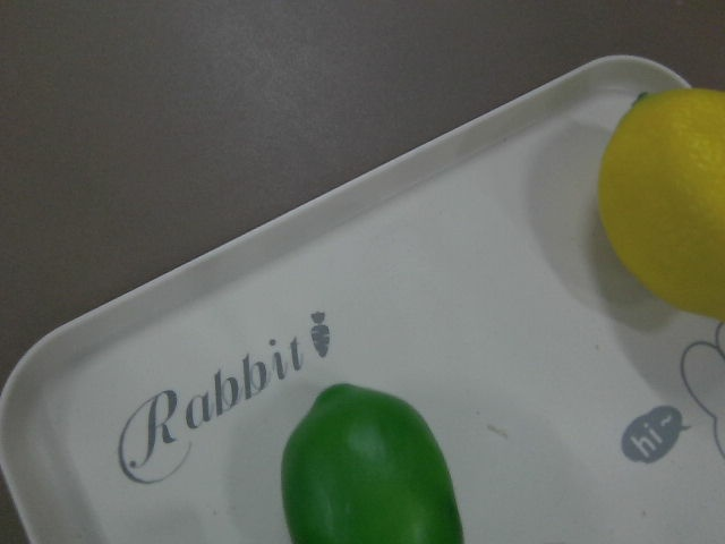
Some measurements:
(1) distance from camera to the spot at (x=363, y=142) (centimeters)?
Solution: Close to 22.7 cm.
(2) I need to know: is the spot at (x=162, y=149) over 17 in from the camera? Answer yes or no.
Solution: no
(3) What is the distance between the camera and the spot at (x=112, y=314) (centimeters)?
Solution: It's 18.8 cm away.
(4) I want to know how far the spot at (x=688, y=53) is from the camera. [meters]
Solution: The camera is 0.252 m from the spot at (x=688, y=53).
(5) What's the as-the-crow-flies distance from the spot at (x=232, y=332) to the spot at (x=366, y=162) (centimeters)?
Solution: Approximately 9.0 cm.
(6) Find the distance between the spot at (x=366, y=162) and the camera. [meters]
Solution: Approximately 0.224 m.
